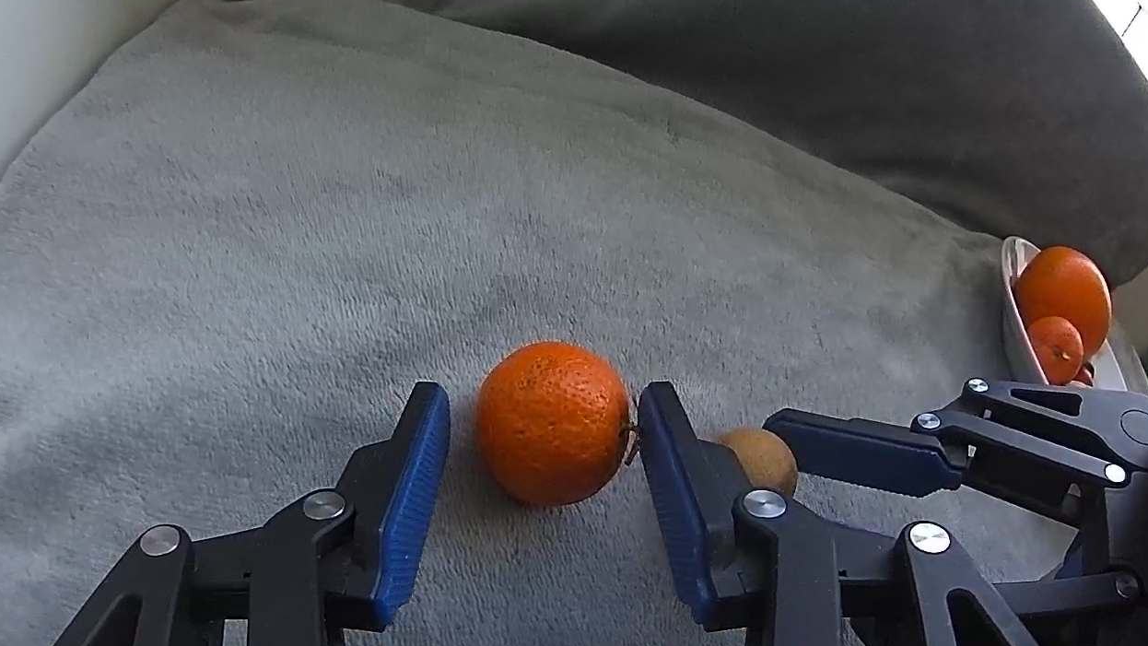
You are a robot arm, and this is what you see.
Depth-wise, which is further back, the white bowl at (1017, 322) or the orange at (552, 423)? the white bowl
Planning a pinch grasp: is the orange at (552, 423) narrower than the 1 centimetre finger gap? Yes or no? no
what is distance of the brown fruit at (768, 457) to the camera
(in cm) around 12.8 centimetres
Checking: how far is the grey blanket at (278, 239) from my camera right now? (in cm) around 14.3 centimetres
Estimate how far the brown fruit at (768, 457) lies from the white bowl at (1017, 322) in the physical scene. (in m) around 0.193 metres
